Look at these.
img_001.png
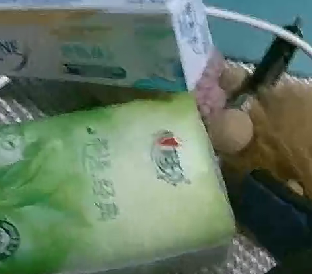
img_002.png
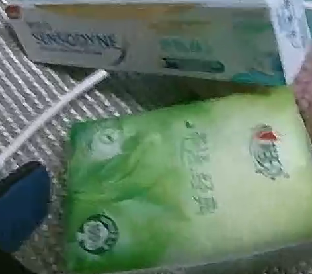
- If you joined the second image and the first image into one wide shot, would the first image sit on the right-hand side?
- Yes
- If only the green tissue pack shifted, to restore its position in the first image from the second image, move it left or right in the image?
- Left
